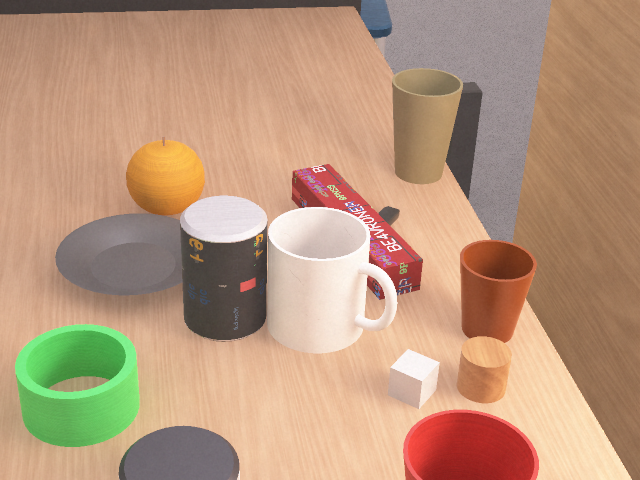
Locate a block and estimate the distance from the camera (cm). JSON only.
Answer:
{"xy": [413, 378], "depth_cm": 82.6}

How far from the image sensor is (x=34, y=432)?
79.2 cm

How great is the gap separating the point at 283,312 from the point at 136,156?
272 millimetres

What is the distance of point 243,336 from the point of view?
0.901 m

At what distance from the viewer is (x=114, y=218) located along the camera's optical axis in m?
1.038

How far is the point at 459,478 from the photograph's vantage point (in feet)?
2.371

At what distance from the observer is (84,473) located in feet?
2.505

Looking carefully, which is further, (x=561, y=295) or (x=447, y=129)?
(x=561, y=295)

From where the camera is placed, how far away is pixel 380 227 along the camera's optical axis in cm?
100.7

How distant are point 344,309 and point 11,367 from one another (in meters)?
0.284

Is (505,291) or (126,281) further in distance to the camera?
(126,281)

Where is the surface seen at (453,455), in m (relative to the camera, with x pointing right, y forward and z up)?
(0.093, 0.715, -0.150)

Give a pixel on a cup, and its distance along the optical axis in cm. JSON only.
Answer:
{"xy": [423, 122], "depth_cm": 111.0}

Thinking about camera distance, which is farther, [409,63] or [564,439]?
[409,63]

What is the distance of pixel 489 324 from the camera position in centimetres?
89.8

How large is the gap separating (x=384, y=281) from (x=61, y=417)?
0.279m

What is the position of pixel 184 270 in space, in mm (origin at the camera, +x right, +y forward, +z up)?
(-116, 883, -26)

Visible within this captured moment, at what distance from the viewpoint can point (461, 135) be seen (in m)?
2.523

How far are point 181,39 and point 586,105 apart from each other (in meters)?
0.637
